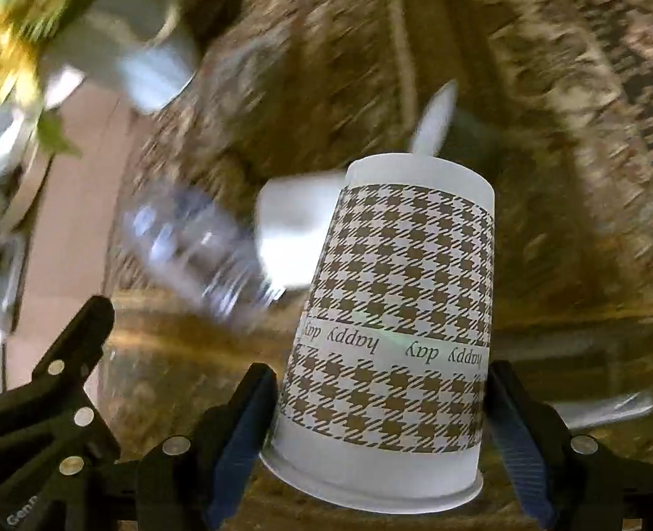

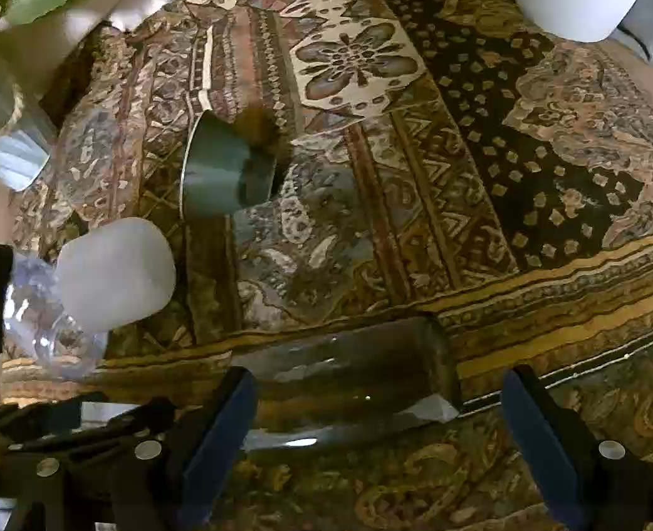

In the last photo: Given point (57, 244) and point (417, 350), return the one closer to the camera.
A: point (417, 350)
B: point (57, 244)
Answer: A: point (417, 350)
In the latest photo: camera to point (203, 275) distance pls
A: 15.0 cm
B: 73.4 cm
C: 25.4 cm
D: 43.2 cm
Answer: C: 25.4 cm
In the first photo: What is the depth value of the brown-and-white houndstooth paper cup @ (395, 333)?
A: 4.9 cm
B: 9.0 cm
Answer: B: 9.0 cm
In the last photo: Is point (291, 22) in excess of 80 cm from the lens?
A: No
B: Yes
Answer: A: No
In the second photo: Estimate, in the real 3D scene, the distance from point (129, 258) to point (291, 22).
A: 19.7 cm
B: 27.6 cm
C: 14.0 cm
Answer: B: 27.6 cm
